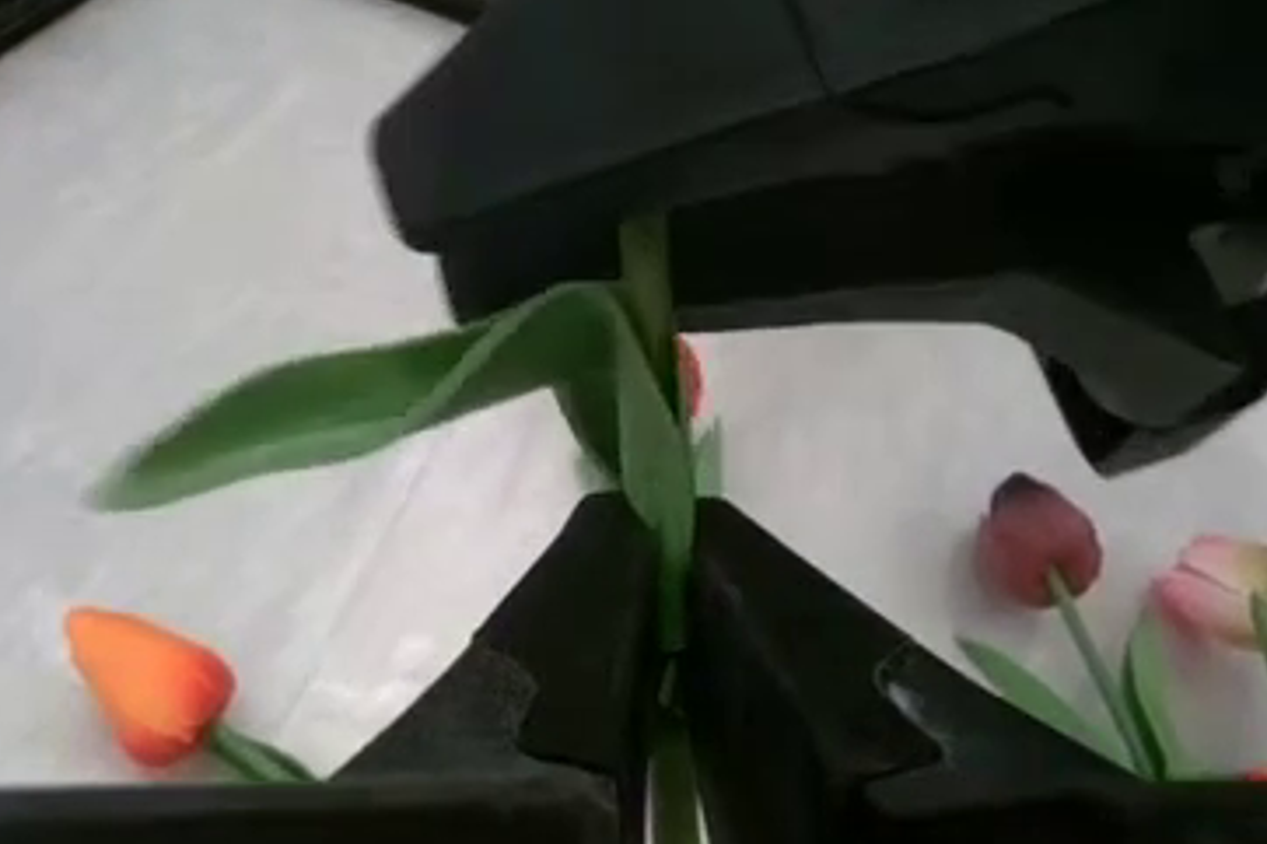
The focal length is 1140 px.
I need the length of the flower at (162,681). Give it in cm. Answer: I'd say 4.6 cm.
What distance separates the flower at (162,681) from the tulip stem at (1062,597)? Give it in cm. Answer: Somewhere around 26.5 cm.
What's the depth of the flower at (162,681) in this frame? Give it in cm. Answer: Approximately 27.7 cm.
depth of the tulip stem at (1062,597)
Give it in cm. Answer: I'd estimate 35.2 cm.
